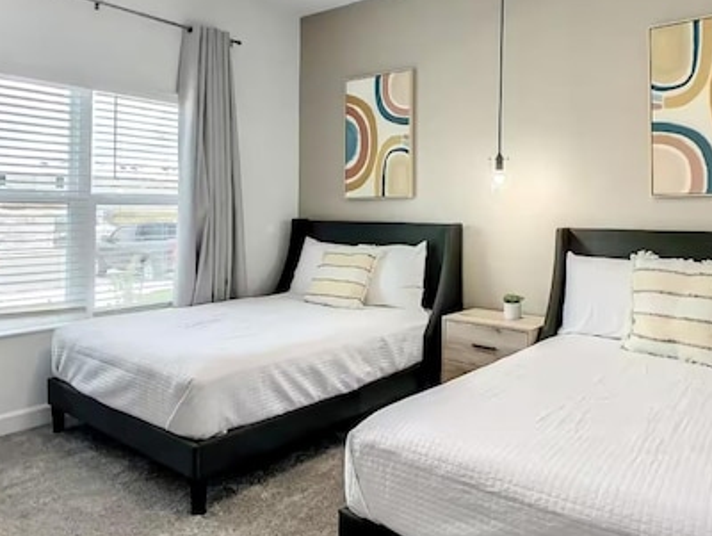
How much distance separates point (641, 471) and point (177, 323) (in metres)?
2.36

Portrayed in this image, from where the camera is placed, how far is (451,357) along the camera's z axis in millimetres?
3249

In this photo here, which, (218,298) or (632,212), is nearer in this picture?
(632,212)

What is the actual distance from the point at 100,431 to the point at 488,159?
2575 mm

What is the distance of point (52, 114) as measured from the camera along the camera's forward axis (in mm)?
3048

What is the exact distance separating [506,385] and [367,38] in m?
2.84

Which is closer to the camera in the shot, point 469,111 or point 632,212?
point 632,212

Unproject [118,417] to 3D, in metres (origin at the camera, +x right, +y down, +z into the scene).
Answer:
(-1.05, 0.66, 2.63)

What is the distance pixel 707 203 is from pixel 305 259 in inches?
99.1

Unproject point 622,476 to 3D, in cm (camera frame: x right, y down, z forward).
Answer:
(62, 48, 134)

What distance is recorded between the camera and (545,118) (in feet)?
10.4

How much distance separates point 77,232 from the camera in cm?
324

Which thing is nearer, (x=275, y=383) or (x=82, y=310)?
(x=275, y=383)

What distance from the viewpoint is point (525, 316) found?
329 cm

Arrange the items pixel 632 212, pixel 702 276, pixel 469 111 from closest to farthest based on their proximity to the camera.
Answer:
pixel 702 276
pixel 632 212
pixel 469 111

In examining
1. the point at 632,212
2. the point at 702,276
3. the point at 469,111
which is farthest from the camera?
the point at 469,111

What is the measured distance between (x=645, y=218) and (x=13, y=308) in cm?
320

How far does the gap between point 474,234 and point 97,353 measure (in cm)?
219

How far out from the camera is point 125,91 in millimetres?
3342

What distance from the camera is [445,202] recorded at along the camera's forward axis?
367cm

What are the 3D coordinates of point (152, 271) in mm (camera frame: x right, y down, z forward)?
(-1259, 14, 3614)

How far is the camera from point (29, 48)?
2.84 metres

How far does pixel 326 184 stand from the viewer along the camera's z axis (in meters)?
4.30
